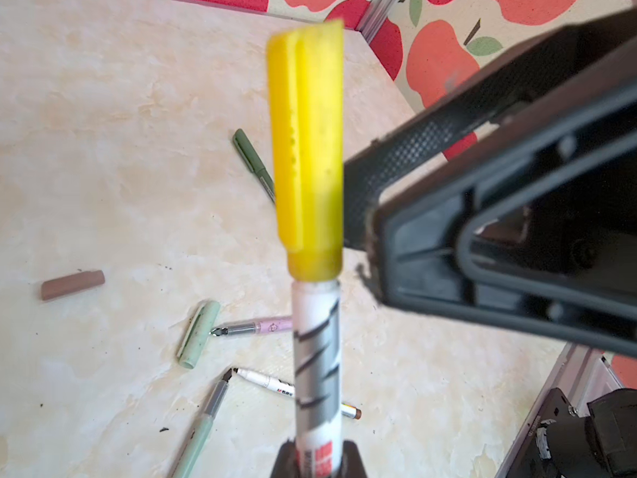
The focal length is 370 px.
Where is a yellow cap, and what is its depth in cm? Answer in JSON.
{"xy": [303, 54], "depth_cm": 5.6}
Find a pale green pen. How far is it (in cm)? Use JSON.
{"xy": [201, 426], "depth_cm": 27.9}
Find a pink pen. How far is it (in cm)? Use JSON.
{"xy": [263, 326], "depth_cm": 34.6}
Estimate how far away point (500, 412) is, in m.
0.470
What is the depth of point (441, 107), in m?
0.085
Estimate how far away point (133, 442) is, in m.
0.260
